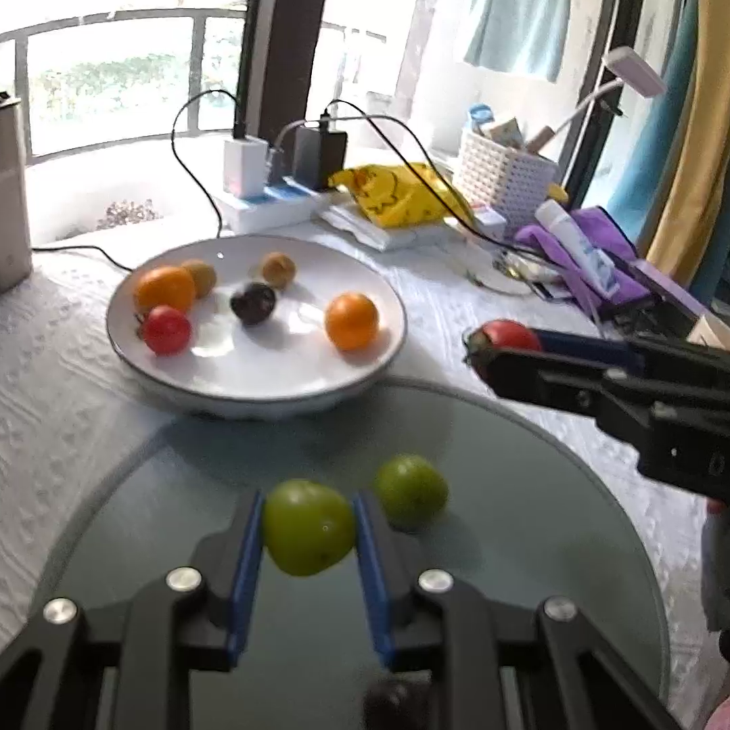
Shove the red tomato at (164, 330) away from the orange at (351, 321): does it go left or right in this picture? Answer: left
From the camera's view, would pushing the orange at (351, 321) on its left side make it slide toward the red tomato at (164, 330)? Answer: no
